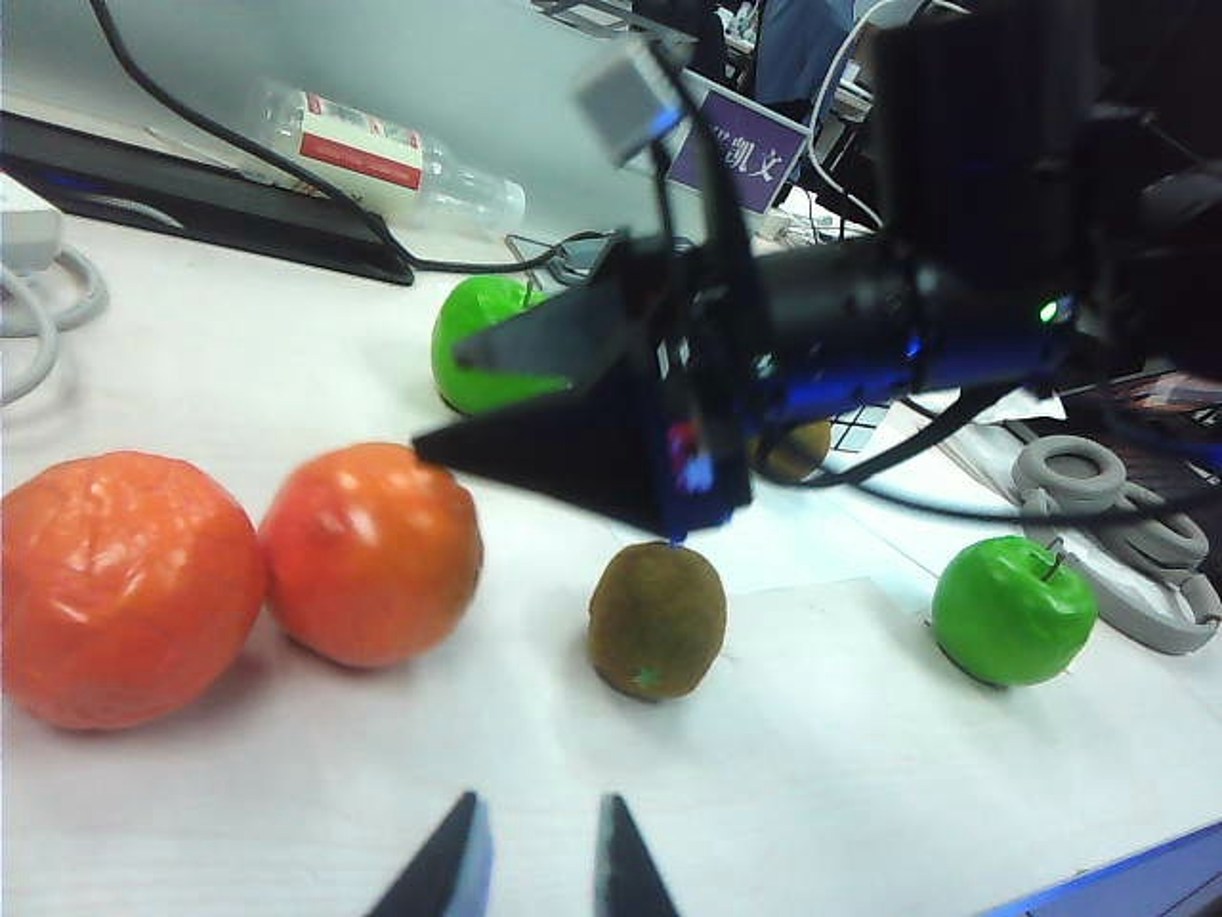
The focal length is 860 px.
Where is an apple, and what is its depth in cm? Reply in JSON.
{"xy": [1016, 612], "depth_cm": 46.2}
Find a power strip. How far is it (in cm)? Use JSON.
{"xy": [31, 230], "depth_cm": 37.5}
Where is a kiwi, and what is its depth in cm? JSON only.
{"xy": [655, 635], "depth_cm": 33.9}
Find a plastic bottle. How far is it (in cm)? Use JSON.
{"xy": [405, 176], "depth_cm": 60.9}
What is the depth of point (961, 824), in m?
0.390
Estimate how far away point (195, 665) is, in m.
0.238
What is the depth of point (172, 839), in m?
0.240
